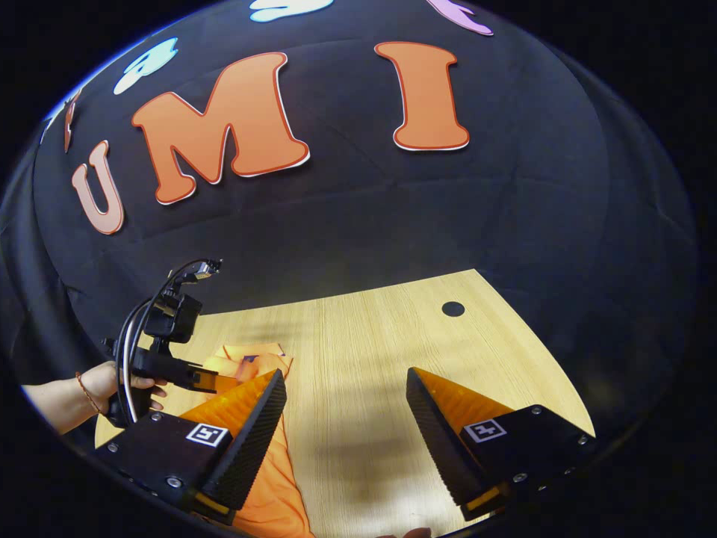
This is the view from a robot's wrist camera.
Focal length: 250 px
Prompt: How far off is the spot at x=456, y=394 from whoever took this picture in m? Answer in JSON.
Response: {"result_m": 0.102}

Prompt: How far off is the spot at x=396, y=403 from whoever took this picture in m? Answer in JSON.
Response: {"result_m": 0.320}

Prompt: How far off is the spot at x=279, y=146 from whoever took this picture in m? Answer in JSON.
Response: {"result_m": 0.336}

